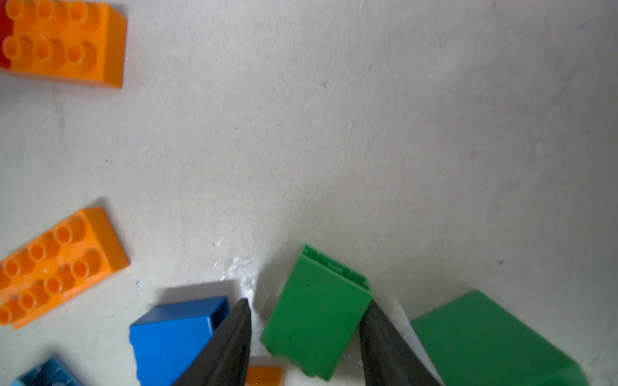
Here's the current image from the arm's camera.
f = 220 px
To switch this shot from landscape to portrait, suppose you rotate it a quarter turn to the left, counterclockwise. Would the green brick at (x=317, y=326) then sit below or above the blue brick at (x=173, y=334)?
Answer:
Above.
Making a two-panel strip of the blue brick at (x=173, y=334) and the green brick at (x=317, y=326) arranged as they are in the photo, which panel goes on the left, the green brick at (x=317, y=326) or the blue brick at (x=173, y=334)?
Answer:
The blue brick.
